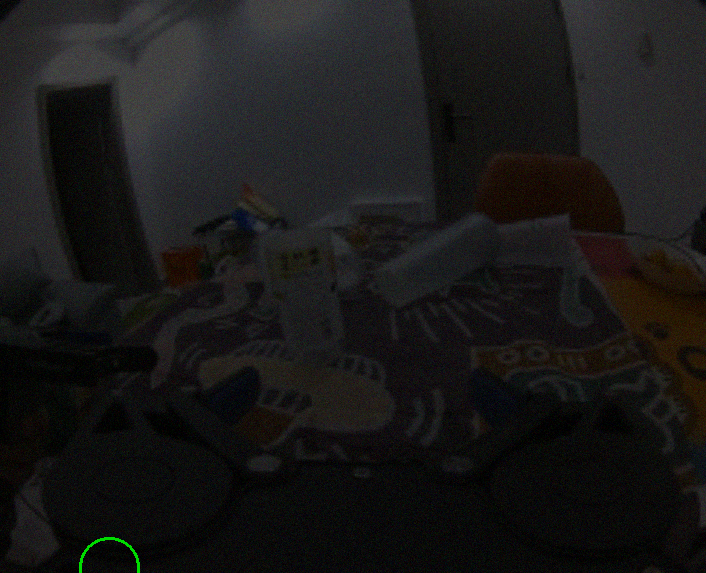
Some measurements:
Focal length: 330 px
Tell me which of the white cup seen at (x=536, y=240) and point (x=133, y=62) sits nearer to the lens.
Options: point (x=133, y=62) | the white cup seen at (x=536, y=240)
the white cup seen at (x=536, y=240)
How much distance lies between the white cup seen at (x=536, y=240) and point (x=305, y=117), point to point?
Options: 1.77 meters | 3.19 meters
1.77 meters
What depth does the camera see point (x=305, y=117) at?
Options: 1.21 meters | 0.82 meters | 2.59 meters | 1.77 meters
1.77 meters
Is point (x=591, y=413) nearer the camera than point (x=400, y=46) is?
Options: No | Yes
Yes
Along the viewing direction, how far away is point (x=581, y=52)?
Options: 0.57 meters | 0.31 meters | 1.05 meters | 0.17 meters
1.05 meters
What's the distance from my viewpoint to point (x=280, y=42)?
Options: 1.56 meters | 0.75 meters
1.56 meters
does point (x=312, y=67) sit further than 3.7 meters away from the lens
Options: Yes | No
No
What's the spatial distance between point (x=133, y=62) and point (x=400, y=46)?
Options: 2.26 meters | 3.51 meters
2.26 meters
